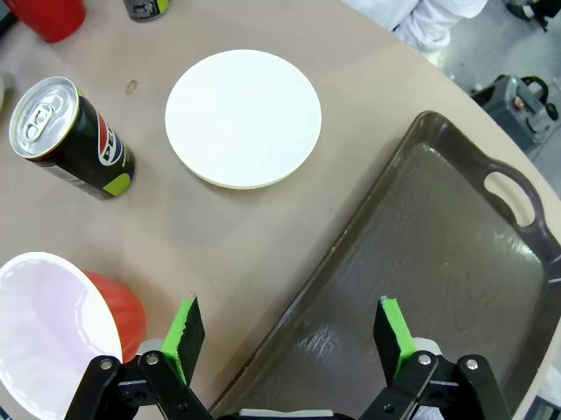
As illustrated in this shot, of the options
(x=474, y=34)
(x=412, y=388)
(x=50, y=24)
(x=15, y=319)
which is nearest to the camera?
(x=412, y=388)

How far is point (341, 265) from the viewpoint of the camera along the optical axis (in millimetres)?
255

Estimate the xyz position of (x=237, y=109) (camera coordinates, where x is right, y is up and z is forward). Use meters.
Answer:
(-0.032, 0.078, 0.220)

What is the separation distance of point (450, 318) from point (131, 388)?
27.3 centimetres

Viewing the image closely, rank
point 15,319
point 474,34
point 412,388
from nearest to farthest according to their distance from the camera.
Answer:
1. point 412,388
2. point 15,319
3. point 474,34

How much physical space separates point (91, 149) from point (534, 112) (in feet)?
5.089

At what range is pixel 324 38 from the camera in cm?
29.8

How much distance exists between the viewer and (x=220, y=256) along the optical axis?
0.249m

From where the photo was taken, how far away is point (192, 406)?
72 mm

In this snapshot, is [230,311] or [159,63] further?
[159,63]

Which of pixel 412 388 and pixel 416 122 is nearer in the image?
pixel 412 388

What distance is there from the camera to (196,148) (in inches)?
8.27

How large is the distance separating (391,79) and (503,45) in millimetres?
1868

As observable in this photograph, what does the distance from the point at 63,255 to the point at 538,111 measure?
1619mm

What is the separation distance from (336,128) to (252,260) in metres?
0.140

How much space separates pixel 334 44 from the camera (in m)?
0.298

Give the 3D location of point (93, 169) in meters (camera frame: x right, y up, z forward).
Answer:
(-0.124, 0.032, 0.184)

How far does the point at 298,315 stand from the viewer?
24.3cm

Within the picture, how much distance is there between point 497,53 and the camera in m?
1.351

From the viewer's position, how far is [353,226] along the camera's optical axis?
0.246 metres

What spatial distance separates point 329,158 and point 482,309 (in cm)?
21.4

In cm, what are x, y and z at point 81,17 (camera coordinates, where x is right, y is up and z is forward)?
(-23.2, 23.2, 26.3)

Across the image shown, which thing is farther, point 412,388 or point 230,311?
point 230,311
